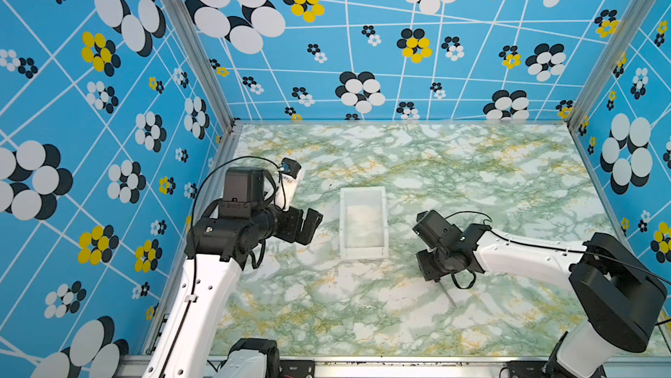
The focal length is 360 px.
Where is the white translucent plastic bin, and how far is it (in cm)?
(364, 224), 98.2 cm
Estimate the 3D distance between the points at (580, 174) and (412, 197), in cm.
51.5
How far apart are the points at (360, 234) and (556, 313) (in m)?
0.504
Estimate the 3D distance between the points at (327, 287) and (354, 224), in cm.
17.9
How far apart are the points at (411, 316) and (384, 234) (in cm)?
19.8
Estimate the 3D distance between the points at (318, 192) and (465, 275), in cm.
46.3
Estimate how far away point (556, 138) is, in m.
1.183
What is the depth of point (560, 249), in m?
0.516
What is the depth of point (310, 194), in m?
1.052
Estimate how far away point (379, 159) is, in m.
1.131
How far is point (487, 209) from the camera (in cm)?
101.6
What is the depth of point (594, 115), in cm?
116.5
